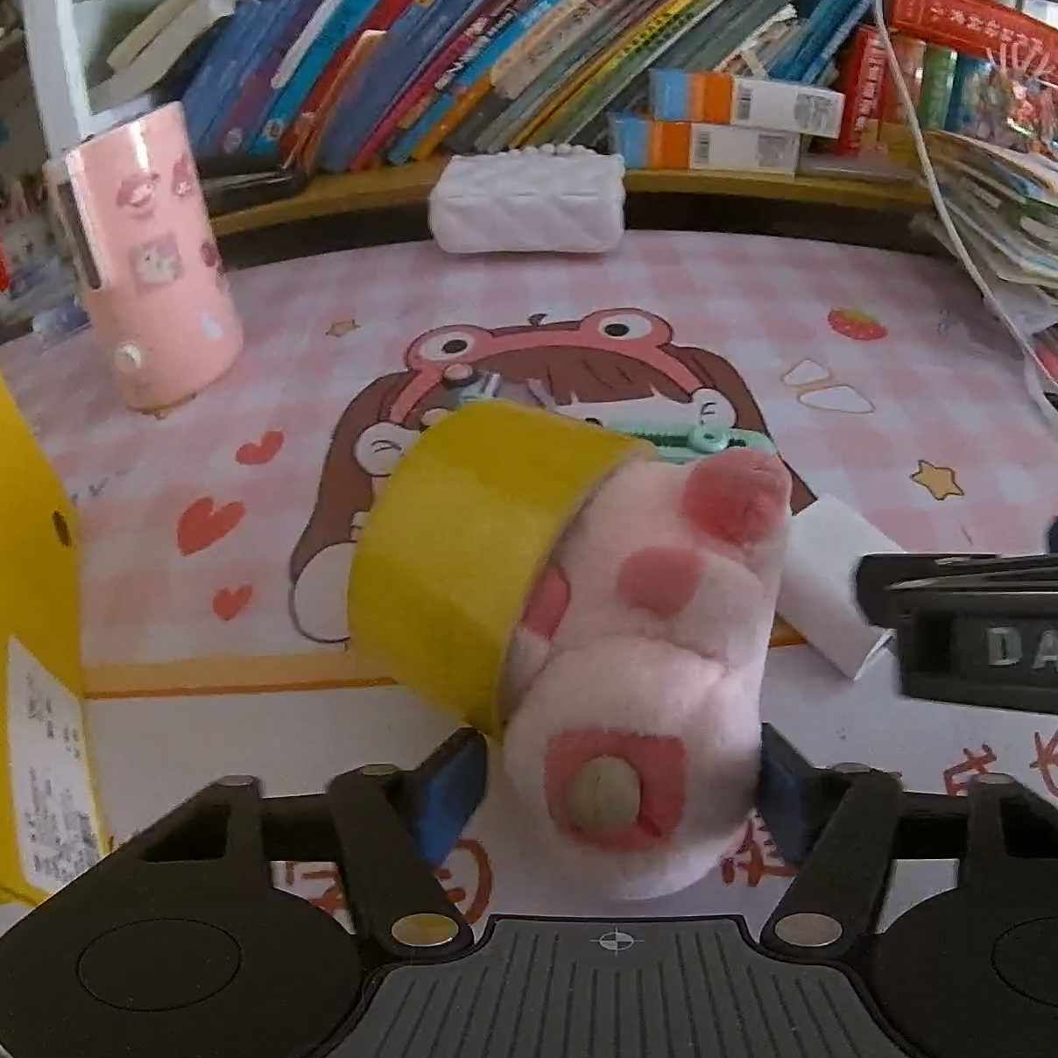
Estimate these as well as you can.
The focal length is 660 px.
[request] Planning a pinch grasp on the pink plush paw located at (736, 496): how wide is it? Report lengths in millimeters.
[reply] approximately 20 millimeters
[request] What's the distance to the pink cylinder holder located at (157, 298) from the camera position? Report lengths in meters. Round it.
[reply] approximately 0.25 meters
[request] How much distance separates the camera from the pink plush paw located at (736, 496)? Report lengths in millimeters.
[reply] approximately 122 millimeters
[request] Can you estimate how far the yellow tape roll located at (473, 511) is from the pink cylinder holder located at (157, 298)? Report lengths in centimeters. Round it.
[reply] approximately 27 centimeters
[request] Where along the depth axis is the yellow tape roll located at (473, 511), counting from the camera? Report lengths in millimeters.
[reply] approximately 132 millimeters
